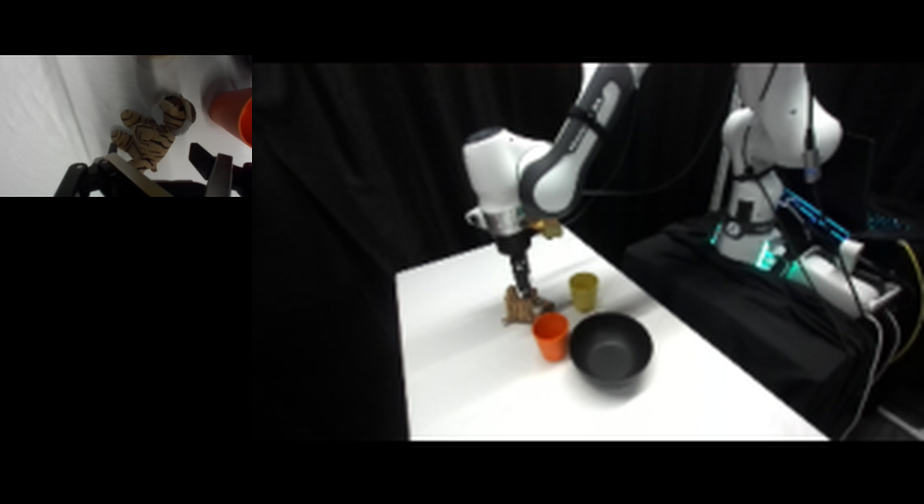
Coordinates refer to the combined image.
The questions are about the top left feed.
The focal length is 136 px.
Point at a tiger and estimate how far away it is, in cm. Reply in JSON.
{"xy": [152, 132], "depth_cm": 17.6}
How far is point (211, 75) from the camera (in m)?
0.22
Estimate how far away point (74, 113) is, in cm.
24.1
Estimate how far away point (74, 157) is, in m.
0.26
